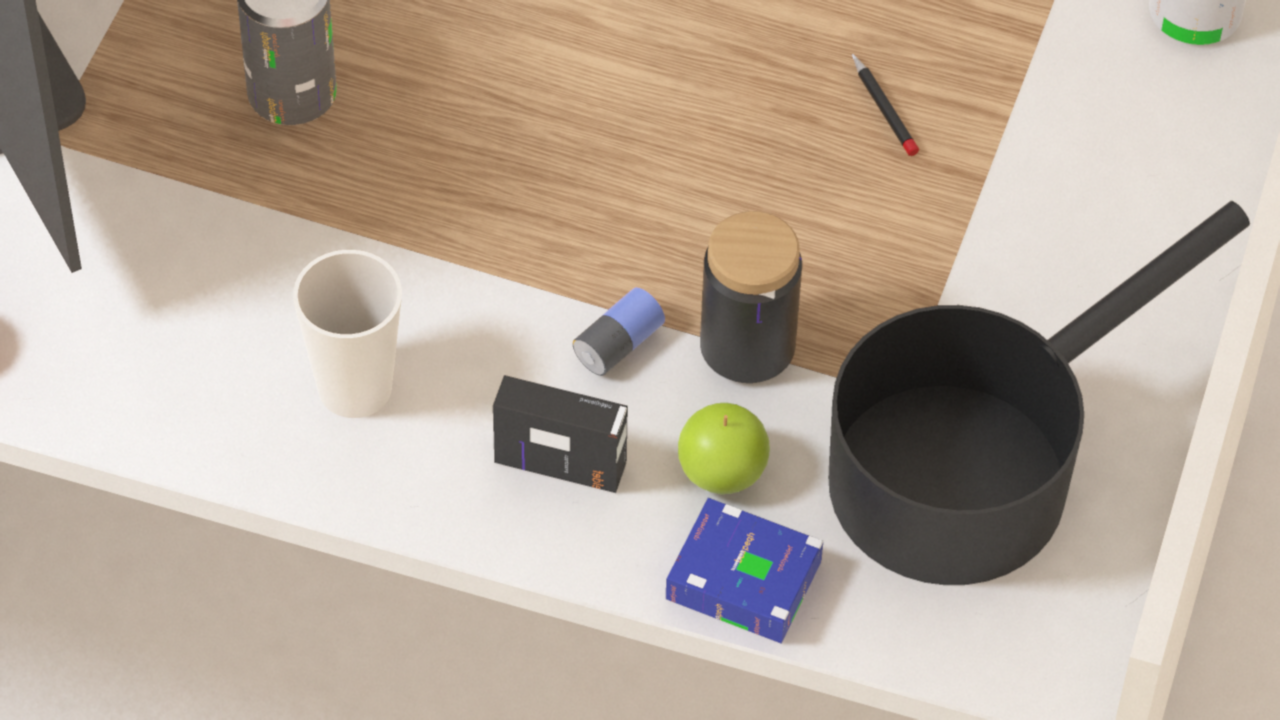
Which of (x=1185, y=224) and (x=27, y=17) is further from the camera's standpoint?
(x=1185, y=224)

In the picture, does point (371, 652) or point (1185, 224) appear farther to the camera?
point (371, 652)

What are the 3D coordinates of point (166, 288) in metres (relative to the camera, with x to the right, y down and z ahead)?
(-0.338, -0.051, 2.821)

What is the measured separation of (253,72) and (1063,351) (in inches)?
24.76

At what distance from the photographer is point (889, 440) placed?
275.2 centimetres

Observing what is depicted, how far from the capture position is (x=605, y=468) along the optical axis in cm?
270.5

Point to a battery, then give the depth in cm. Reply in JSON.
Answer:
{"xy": [618, 331], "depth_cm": 276.7}

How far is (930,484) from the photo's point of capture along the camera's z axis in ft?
8.963

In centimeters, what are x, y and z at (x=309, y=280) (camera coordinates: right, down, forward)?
(-22.6, -5.4, 270.0)

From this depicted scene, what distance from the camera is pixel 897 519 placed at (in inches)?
103.88

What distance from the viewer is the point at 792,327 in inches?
108.16

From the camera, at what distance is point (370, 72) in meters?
2.935

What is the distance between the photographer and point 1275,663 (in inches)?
138.42

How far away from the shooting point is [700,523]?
2.682m

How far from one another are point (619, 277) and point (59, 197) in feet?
1.361

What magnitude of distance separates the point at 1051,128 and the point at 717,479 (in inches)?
16.52

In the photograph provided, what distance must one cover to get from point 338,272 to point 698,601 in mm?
336

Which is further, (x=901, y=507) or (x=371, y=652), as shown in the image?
(x=371, y=652)
